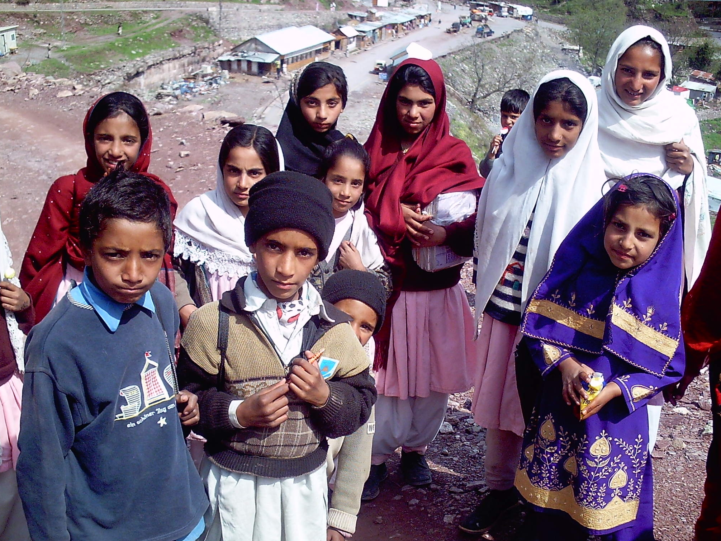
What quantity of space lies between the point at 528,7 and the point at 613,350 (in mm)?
59401

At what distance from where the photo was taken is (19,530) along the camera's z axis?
7.62 feet

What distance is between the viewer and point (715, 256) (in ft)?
7.98

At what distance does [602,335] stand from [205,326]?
1.35 m

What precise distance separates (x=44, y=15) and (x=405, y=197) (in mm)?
32633

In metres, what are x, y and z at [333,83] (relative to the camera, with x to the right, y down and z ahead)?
(-0.12, -0.85, 3.02)

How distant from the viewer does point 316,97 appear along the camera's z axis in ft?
9.86

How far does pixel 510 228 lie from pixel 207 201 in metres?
1.23

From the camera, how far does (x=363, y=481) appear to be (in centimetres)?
211

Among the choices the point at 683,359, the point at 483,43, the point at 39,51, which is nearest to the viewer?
the point at 683,359

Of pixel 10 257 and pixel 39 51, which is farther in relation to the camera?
pixel 39 51

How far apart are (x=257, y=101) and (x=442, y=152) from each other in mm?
13929

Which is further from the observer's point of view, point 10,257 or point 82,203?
point 10,257

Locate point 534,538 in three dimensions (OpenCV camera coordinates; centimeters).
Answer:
(73, 112, 276)

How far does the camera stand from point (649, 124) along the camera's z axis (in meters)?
2.93

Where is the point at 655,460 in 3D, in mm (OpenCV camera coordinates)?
(1563, 1008, 3508)

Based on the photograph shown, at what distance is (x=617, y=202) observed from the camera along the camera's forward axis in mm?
2238

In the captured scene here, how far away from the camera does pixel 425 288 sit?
3.01m

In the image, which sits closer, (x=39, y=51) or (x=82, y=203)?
(x=82, y=203)

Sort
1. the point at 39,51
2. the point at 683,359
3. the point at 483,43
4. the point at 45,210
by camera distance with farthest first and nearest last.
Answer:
the point at 483,43 → the point at 39,51 → the point at 45,210 → the point at 683,359

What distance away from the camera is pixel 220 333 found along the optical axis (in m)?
1.87

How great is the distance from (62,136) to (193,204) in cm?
1056

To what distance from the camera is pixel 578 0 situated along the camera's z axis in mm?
54833
